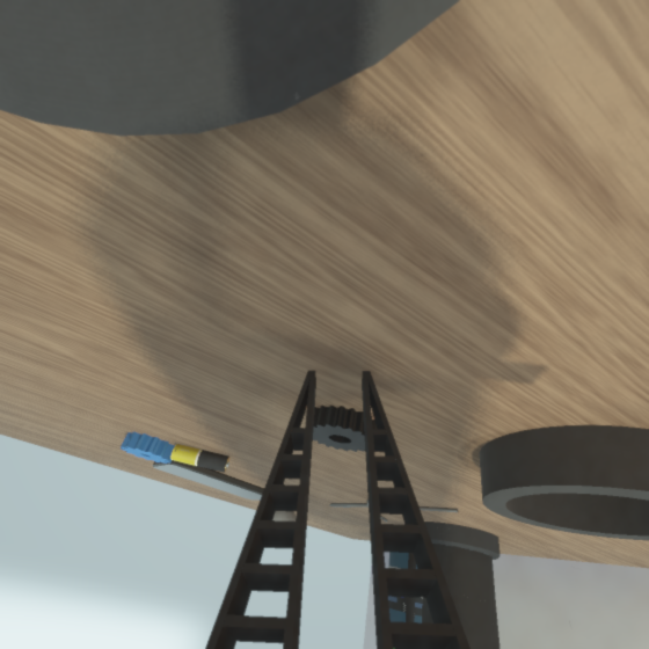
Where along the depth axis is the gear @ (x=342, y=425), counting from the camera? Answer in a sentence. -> Seen from the camera, the gear @ (x=342, y=425) lies at a depth of 17.1 cm.
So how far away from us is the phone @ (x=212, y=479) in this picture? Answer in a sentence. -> Seen from the camera, the phone @ (x=212, y=479) lies at a depth of 39.6 cm.
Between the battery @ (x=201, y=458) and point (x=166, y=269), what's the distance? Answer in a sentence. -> The distance of the battery @ (x=201, y=458) from point (x=166, y=269) is about 24.7 cm.
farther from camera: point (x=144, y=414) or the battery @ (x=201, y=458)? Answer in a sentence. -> For point (x=144, y=414) versus the battery @ (x=201, y=458), the deeper object is the battery @ (x=201, y=458).
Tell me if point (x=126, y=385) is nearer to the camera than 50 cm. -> yes
